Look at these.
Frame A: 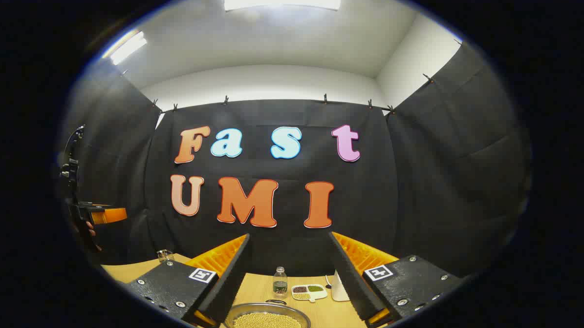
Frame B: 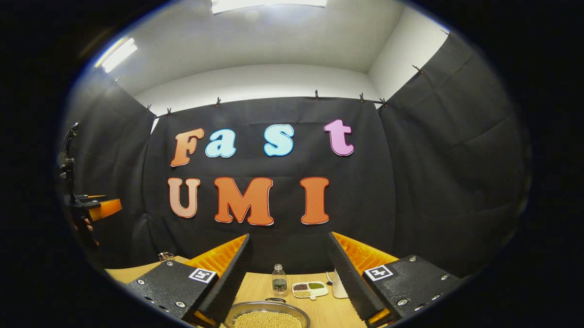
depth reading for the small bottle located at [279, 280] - 0.422 meters.
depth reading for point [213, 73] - 1.822 meters.
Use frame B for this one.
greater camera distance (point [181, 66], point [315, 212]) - Point [181, 66].
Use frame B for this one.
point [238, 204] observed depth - 0.815 meters.
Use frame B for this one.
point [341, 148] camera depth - 0.907 meters.
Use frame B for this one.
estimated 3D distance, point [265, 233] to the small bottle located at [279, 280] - 0.373 meters.
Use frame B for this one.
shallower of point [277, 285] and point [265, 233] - Point [277, 285].
